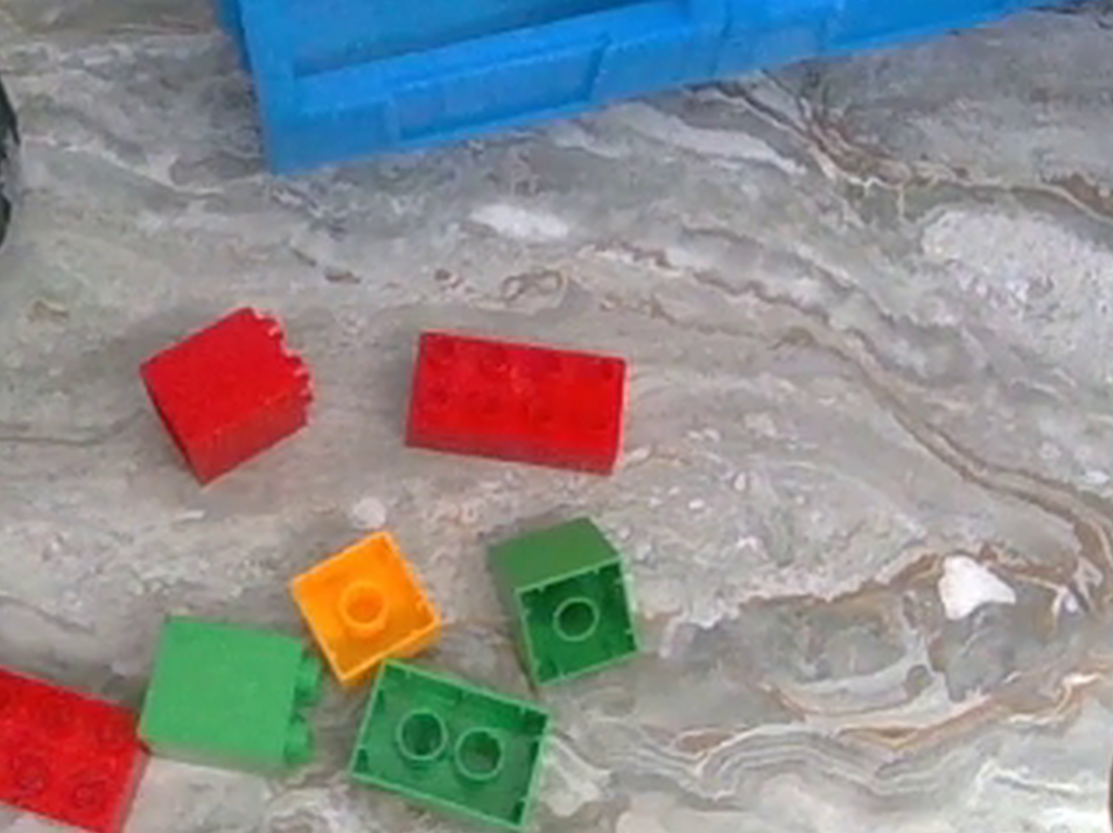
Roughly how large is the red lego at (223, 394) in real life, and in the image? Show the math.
Real size ≈ 4.4 cm
Opposite edges: (165, 427), (297, 354)
Size in the image = sqrt((297 - 165)^2 + (427 - 354)^2) = 151 px
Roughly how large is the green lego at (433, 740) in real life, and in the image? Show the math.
Real size ≈ 4.8 cm
Opposite edges: (366, 720), (536, 773)
Size in the image = sqrt((536 - 366)^2 + (773 - 720)^2) = 178 px
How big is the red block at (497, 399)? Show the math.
Real size ≈ 6.1 cm
Opposite edges: (416, 388), (620, 417)
Size in the image = sqrt((620 - 416)^2 + (417 - 388)^2) = 206 px
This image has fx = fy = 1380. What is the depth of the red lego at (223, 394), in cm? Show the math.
Depth = focal length * real size / size in the image = 1380 * 4.4 / 151 = 40.2 cm
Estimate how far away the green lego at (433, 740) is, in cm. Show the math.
Depth = focal length * real size / size in the image = 1380 * 4.8 / 178 = 37.2 cm
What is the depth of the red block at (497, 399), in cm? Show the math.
Depth = focal length * real size / size in the image = 1380 * 6.1 / 206 = 40.9 cm
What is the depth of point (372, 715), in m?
0.367
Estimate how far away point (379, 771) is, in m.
0.372
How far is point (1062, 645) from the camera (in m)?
0.395
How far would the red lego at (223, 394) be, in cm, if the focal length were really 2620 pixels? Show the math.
Depth = focal length * real size / size in the image = 2620 * 4.4 / 151 = 76.3 cm
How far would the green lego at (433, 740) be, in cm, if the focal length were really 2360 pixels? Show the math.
Depth = focal length * real size / size in the image = 2360 * 4.8 / 178 = 63.6 cm
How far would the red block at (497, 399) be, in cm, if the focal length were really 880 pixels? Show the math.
Depth = focal length * real size / size in the image = 880 * 6.1 / 206 = 26.1 cm
